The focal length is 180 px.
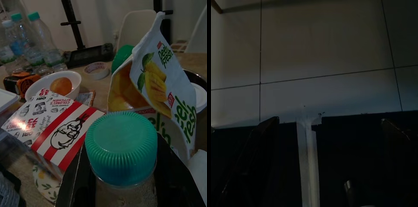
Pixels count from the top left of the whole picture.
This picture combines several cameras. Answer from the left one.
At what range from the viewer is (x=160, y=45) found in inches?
5.28

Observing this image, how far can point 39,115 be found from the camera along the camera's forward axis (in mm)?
304

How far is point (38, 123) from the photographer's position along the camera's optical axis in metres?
0.291

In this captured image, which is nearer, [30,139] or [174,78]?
[174,78]

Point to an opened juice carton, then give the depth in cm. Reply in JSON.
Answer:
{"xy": [158, 92], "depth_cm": 12.2}

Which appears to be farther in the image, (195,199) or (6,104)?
(6,104)

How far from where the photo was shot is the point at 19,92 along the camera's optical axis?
510 millimetres

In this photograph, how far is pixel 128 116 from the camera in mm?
80

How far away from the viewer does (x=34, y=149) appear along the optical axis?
256mm

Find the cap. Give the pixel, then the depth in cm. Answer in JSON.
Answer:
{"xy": [121, 147], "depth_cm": 6.4}

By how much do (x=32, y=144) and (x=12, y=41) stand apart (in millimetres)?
458

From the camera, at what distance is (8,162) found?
36.6cm

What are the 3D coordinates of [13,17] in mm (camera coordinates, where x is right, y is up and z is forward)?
(-272, 261, 533)

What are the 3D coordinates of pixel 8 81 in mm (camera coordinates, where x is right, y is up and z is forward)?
(-279, 64, 515)

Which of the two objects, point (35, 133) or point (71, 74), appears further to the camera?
point (71, 74)

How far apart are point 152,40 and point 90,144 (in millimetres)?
93

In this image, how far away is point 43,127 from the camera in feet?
0.921

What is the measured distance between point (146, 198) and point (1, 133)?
36.7 centimetres

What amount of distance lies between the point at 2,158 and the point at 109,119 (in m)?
0.383
